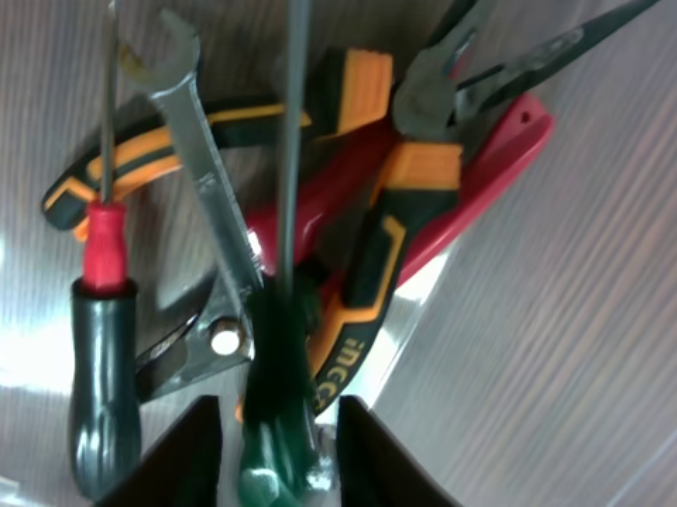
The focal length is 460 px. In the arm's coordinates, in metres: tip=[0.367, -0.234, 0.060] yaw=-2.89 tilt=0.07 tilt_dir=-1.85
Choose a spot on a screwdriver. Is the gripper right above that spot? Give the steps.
Screwdriver: at (105, 417)
Where the gripper would land: (276, 366)
Error right in the picture ~ -0.046 m
Error up in the picture ~ -0.022 m
Picture right, in the arm's axes = (cos(yaw), sin(yaw)) = (cos(-2.89), sin(-2.89)) = (-0.969, -0.249)
Picture up, in the arm's axes = (-sin(yaw), cos(yaw)) = (0.249, -0.969)
Move = error right * picture right + error up * picture up = -0.046 * (-0.969, -0.249) + (-0.022) * (0.249, -0.969) = (0.039, 0.033) m
New position = tip + move = (0.367, -0.234) + (0.039, 0.033) = (0.406, -0.201) m
Length of the move = sqrt(0.039**2 + 0.033**2) = 0.051 m
Lined up (within 0.02 m)? 0.051 >= 0.02, so no
